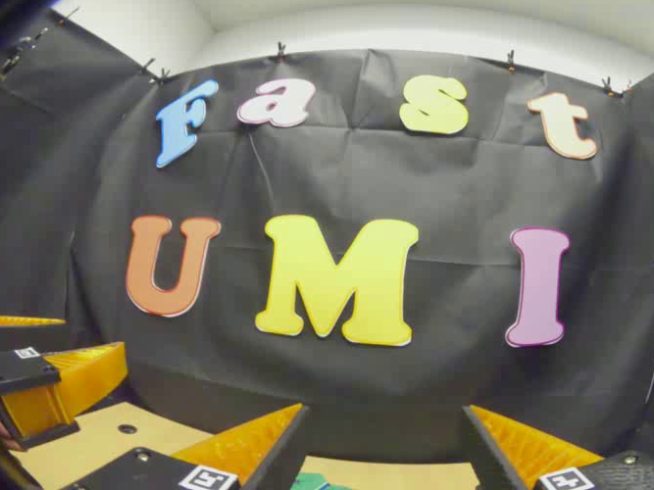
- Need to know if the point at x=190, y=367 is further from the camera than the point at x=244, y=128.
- Nope.
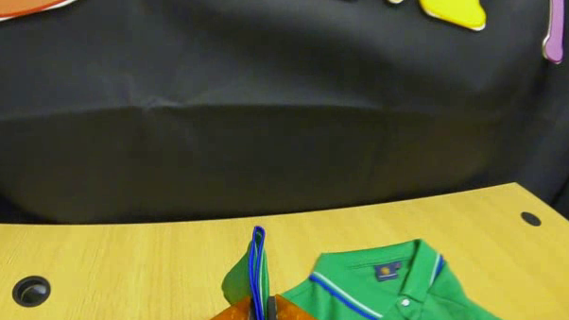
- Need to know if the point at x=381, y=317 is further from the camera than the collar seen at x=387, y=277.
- Nope.
